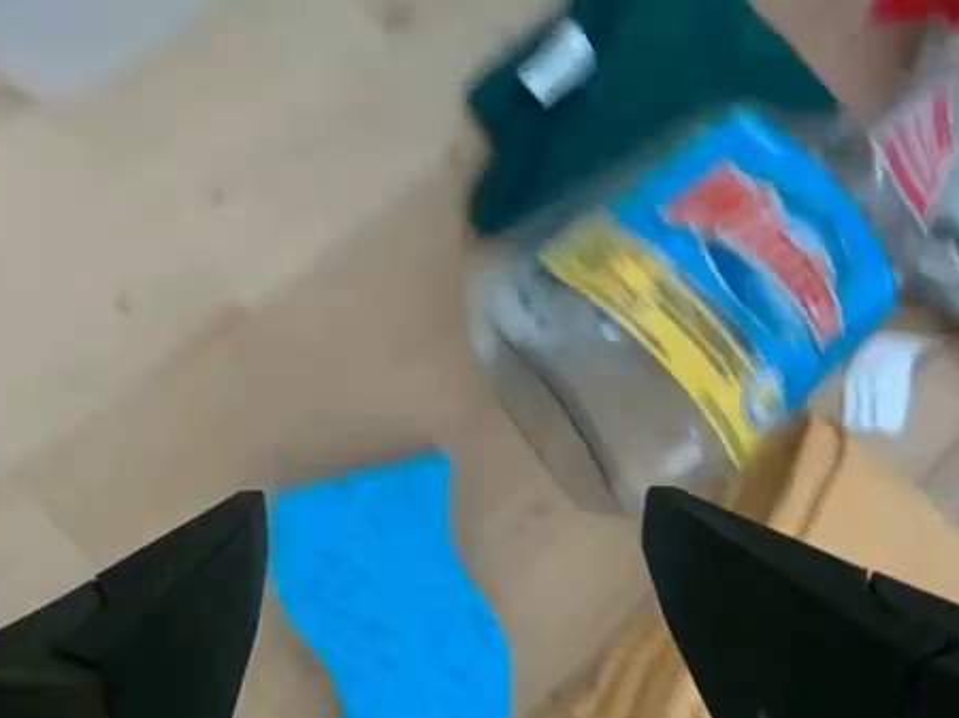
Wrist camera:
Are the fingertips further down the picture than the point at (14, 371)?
yes
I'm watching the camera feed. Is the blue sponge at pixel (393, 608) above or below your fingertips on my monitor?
below
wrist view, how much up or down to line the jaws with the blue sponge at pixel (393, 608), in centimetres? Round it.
down by 11
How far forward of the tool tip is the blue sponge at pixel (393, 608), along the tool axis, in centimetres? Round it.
11
